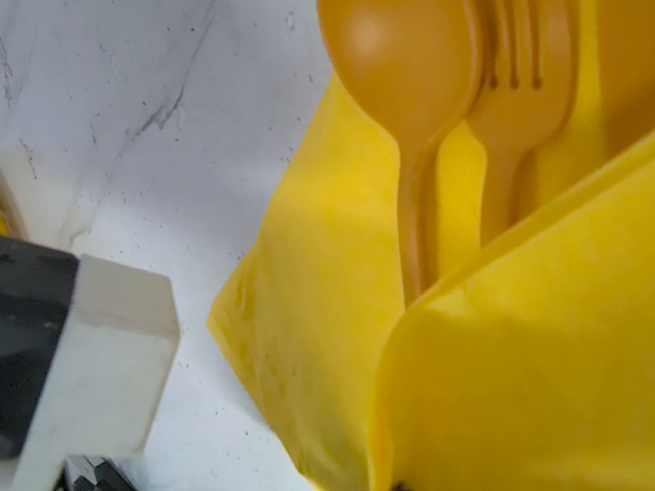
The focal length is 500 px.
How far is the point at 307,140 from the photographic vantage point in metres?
0.150

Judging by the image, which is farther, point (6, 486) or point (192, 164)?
point (192, 164)

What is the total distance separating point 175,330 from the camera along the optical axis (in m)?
0.103

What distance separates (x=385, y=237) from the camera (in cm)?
13.7

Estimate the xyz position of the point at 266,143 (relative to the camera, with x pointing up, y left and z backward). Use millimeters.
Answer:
(31, 19, -166)

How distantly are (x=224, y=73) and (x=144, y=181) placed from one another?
0.292 ft

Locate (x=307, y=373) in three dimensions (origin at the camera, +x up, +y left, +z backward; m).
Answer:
(-0.043, 0.006, -0.182)

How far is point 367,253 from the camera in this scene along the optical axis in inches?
5.67

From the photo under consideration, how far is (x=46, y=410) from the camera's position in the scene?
96mm

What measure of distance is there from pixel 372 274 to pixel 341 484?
8.2 centimetres

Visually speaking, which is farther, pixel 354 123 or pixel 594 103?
pixel 354 123

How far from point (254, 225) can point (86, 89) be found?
0.452 feet

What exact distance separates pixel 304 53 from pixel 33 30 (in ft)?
0.735

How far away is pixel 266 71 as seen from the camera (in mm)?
157

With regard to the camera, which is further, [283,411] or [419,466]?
[283,411]

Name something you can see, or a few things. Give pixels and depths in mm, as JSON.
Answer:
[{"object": "spoon", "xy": [394, 30], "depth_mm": 105}, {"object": "utensils", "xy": [515, 30], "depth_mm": 93}]

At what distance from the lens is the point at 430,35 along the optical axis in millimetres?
100

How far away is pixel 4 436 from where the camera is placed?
3.80 inches
